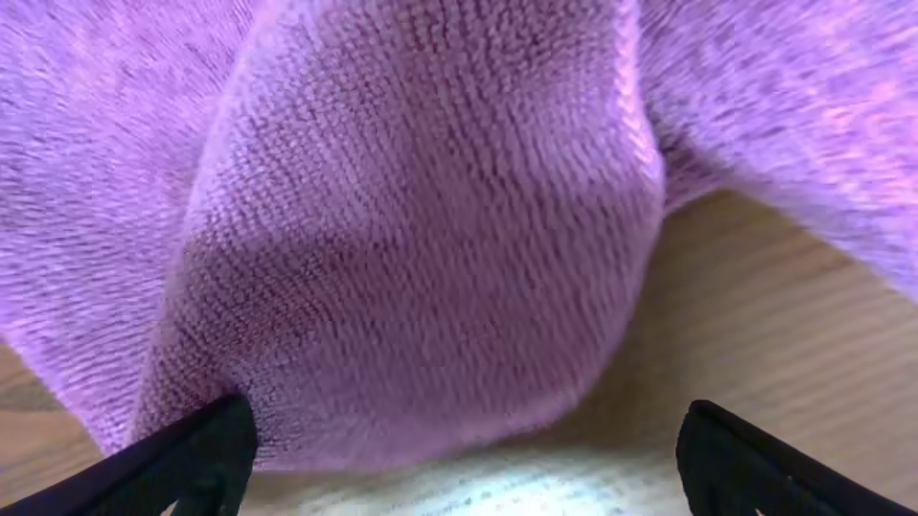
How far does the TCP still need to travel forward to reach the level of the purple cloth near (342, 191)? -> Around 1.3 cm.
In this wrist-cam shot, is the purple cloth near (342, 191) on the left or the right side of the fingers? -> Left.
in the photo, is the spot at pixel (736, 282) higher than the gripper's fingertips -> Yes.
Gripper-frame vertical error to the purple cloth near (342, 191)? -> 4.5 cm up.
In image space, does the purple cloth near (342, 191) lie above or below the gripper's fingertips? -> Above.
